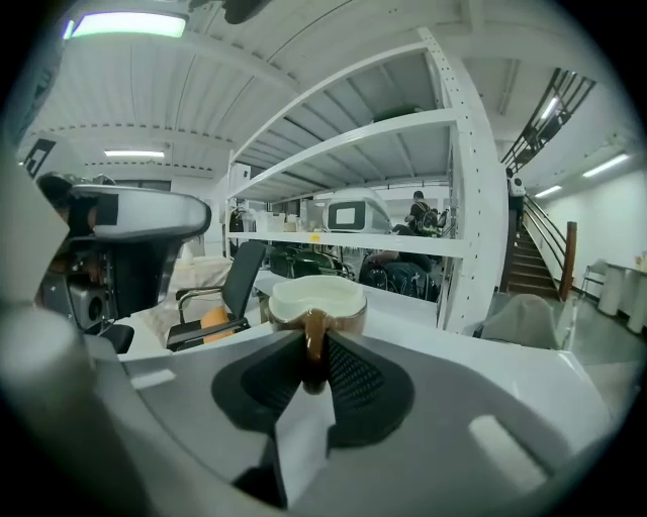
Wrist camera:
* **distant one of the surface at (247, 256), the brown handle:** the surface at (247, 256)
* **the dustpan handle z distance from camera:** no dustpan handle visible
